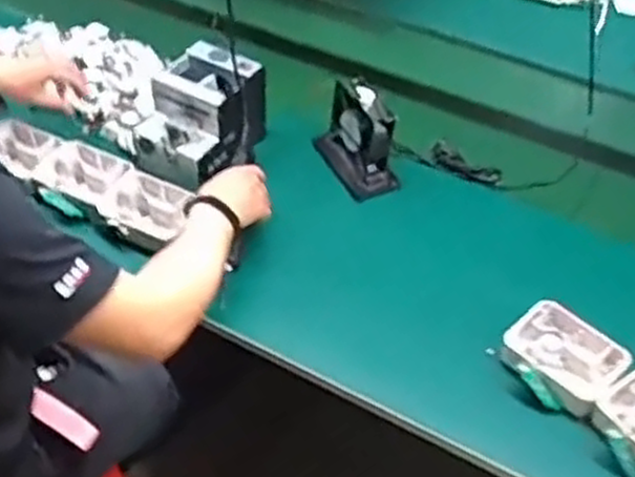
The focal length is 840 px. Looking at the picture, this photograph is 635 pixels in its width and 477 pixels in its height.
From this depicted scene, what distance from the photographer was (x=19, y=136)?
1.28 metres

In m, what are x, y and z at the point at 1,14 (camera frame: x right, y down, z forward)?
(-0.579, -0.411, 1.502)

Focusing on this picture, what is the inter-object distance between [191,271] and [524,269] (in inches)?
21.93

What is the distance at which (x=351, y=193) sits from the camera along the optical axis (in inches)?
50.19

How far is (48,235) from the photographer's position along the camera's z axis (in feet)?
2.68

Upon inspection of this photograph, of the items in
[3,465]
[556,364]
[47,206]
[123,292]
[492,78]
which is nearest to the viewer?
[123,292]

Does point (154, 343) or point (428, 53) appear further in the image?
point (428, 53)

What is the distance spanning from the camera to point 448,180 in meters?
1.30

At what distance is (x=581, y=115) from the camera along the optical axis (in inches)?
53.80

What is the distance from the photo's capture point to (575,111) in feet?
4.58

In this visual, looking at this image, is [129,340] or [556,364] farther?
[556,364]

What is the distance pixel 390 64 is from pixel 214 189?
2.209 feet

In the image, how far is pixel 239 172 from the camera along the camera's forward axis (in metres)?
1.10

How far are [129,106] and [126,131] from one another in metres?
0.05

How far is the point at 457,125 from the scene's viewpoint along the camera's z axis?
128.5 centimetres

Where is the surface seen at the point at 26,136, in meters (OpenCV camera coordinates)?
(-0.451, -0.159, 1.279)

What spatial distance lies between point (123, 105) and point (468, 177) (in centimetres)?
56.5

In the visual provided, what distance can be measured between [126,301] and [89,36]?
2.512ft

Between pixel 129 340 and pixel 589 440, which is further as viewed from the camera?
pixel 589 440

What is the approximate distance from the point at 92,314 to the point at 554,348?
572 mm

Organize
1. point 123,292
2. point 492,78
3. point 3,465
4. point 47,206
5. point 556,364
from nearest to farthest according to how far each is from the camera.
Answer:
point 123,292 → point 3,465 → point 556,364 → point 47,206 → point 492,78

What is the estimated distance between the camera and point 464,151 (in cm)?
131.3

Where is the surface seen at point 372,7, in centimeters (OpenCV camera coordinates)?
(11.8, -50.0, 180.8)
